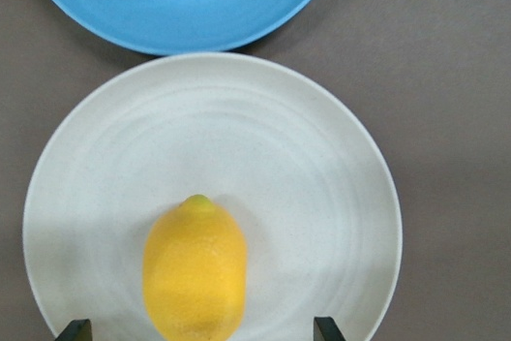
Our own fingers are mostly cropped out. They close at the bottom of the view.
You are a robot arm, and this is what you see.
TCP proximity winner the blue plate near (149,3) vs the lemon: The lemon.
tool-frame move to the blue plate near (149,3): Left: 3.5 cm; up: 16.2 cm; forward: 7.7 cm.
